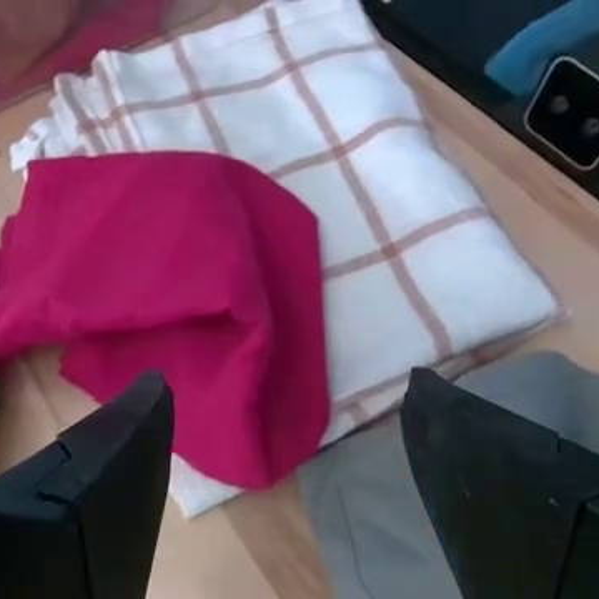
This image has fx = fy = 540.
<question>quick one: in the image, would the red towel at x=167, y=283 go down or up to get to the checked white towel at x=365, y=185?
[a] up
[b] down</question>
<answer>a</answer>
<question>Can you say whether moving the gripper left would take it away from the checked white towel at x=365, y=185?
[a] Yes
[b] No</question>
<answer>a</answer>
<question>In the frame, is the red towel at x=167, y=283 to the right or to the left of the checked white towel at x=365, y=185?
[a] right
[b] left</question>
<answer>b</answer>
